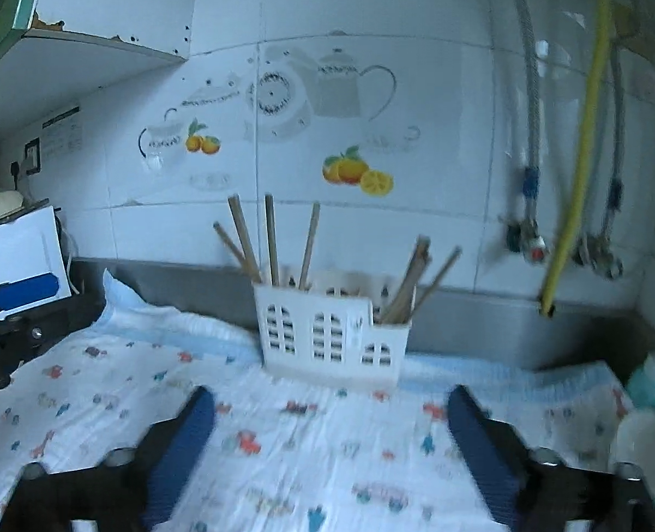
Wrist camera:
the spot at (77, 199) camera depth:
0.567 m
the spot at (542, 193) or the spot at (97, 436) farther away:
the spot at (542, 193)
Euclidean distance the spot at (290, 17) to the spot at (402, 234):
0.362 m
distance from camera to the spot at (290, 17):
0.387 m
